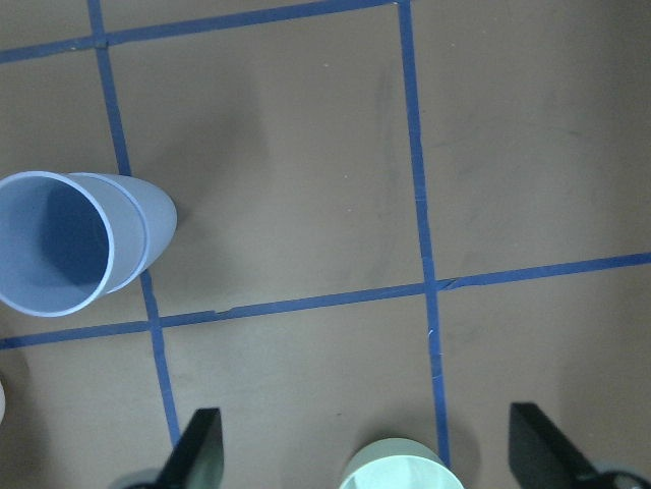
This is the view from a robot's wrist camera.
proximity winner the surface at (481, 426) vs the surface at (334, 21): the surface at (334, 21)
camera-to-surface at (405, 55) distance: 37.7cm
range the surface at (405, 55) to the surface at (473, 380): 28.7cm
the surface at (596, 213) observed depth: 40.1cm
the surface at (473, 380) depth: 42.9cm
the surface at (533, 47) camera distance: 37.6cm
